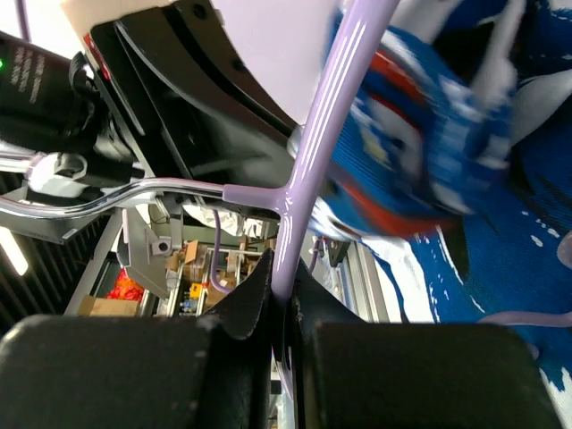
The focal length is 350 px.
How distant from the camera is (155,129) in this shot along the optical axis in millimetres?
180

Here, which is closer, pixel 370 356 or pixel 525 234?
pixel 370 356

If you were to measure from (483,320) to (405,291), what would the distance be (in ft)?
0.24

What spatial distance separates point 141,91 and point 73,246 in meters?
4.26

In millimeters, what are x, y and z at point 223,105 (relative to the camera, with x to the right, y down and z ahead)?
(-29, -50, 161)

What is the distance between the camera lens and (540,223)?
13.1cm

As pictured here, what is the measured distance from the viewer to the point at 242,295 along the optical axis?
0.09m

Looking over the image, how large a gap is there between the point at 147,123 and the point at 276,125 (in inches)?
2.60

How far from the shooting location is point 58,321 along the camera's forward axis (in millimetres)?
34

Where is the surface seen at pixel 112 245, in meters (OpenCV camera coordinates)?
(-2.153, 0.383, 4.275)

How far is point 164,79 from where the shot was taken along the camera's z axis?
15.9cm

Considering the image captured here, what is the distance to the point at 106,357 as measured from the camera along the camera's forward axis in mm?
31

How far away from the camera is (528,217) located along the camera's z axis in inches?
5.33

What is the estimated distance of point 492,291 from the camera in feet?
0.49

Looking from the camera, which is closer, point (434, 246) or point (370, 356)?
point (370, 356)

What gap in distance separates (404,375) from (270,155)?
13.7cm

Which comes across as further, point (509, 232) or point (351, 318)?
point (509, 232)

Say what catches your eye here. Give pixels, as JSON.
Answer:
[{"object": "hanger", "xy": [331, 107]}, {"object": "metal hook", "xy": [134, 189]}]
